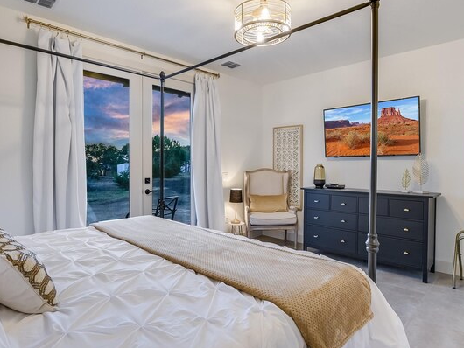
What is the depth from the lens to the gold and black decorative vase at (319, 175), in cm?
412.9
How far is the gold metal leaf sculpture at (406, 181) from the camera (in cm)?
347.1
